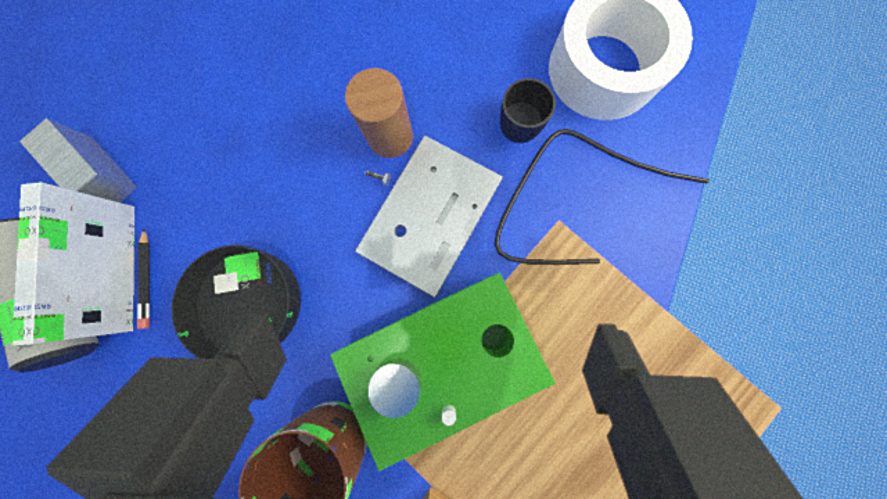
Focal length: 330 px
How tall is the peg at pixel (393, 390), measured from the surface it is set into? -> About 21 mm.
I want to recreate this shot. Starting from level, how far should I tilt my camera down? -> About 83 deg.
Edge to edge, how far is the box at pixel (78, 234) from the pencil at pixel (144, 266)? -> About 9 mm.
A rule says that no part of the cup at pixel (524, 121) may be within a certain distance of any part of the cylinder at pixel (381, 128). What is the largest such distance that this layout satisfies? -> About 88 mm.
